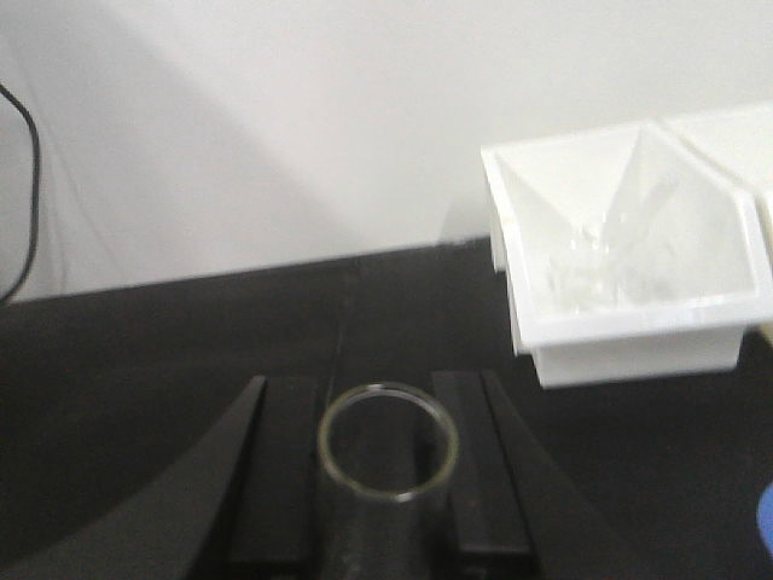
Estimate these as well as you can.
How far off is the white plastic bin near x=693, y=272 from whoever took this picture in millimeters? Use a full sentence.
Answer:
Looking through the camera, the white plastic bin near x=693, y=272 is about 415 millimeters away.
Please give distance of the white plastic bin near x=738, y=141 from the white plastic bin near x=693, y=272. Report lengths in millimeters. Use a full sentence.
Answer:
The white plastic bin near x=738, y=141 and the white plastic bin near x=693, y=272 sit about 189 millimeters from each other.
